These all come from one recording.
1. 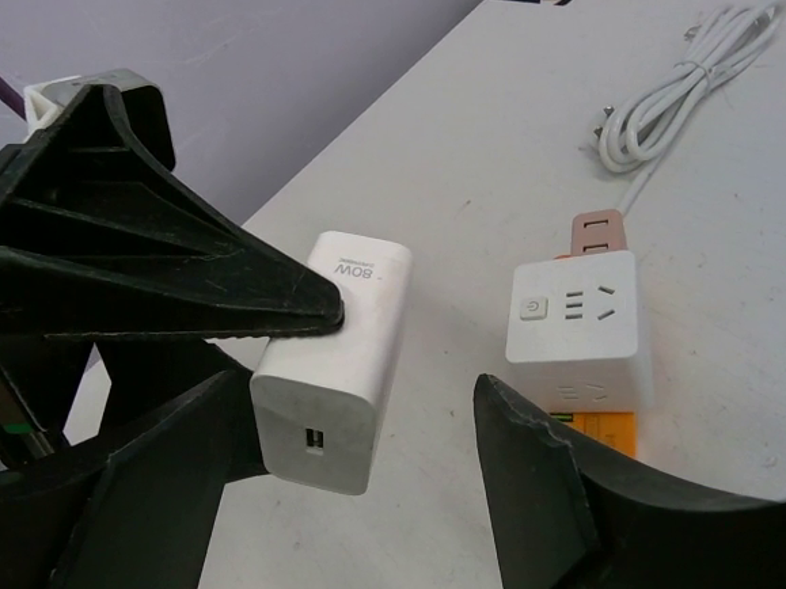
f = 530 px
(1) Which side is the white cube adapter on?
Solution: Right
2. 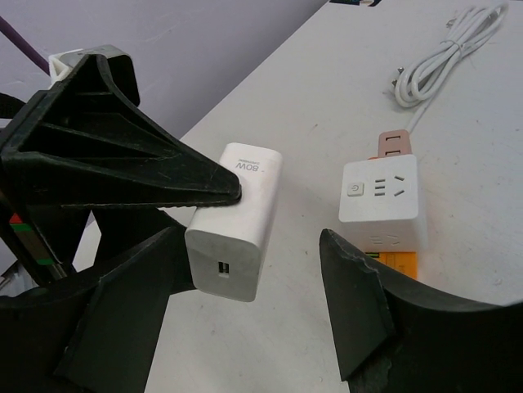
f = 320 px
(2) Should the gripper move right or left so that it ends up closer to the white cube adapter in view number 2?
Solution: Right
